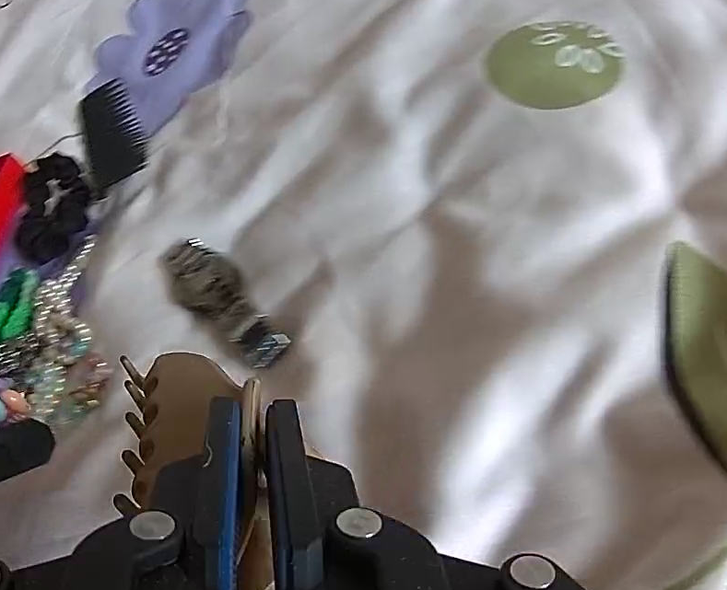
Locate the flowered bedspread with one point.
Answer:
(418, 52)

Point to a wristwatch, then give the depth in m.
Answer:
[225, 305], 0.244 m

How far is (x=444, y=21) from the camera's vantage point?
0.931ft

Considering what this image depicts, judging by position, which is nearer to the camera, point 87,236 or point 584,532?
point 584,532

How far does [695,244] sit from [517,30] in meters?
0.142

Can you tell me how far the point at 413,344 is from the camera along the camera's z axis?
7.77 inches

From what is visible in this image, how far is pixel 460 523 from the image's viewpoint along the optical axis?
15.2 cm

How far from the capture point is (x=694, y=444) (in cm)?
13.9

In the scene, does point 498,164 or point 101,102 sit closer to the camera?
point 498,164

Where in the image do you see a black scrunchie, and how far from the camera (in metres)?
[54,203], 0.339 metres

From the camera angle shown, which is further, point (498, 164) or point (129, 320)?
point (129, 320)

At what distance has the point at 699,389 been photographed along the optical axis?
147mm

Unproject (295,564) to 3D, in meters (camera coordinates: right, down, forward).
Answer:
(-0.008, 0.037, 0.070)

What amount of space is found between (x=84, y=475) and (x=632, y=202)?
246 millimetres

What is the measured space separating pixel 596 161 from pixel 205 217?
191 millimetres

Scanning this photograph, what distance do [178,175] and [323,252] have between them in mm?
127

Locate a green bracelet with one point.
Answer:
[11,326]

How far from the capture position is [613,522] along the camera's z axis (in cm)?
13.9

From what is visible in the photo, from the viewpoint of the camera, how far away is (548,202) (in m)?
0.211

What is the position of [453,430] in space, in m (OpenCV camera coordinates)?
(0.028, 0.041, 0.167)

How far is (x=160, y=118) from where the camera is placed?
367 mm

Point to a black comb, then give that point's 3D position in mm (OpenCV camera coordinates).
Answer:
(116,130), at (-178, -122, 374)
